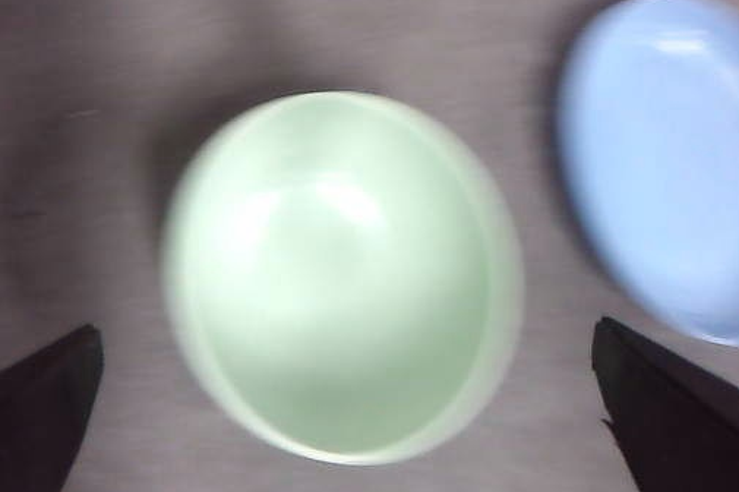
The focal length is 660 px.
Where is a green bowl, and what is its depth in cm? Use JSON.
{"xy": [344, 264], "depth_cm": 31.0}
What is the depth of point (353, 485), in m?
0.292
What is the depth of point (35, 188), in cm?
26.4
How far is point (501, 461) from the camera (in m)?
0.319
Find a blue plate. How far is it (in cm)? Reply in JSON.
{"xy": [682, 113], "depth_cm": 39.8}
